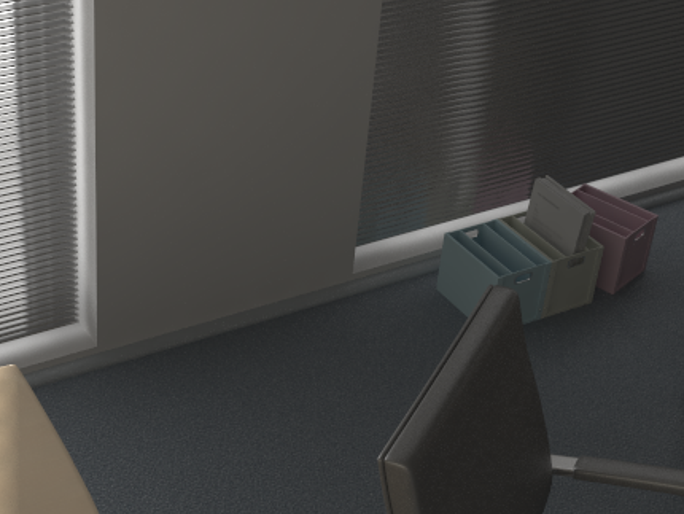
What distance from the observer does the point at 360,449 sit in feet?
11.6

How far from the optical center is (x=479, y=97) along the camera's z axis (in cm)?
408

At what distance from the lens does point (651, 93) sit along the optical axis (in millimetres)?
4488

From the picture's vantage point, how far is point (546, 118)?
14.0ft

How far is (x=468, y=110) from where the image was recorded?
4.08m

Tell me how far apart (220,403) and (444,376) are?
1598mm

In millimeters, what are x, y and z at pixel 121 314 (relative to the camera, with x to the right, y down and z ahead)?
(-578, 151, 3673)

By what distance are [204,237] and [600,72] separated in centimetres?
138

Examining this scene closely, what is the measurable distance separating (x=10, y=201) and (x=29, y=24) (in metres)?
0.45

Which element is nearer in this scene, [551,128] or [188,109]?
[188,109]

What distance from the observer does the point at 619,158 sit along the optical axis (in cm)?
456

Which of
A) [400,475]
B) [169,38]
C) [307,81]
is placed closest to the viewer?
[400,475]

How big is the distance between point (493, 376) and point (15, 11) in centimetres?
152

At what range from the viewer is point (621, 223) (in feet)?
13.9

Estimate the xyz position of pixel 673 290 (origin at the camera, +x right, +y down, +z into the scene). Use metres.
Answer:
(0.96, 0.10, 4.24)

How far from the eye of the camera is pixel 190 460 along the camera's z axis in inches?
135

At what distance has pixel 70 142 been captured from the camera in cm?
338

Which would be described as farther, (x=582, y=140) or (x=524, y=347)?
(x=582, y=140)

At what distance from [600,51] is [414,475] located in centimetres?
257

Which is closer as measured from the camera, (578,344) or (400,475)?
(400,475)

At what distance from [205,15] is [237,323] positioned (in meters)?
0.94

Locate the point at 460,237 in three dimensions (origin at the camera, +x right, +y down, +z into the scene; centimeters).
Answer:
(33, -6, 406)

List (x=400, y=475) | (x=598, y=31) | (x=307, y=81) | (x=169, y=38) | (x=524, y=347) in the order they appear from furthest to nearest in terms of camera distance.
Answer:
(x=598, y=31)
(x=307, y=81)
(x=169, y=38)
(x=524, y=347)
(x=400, y=475)
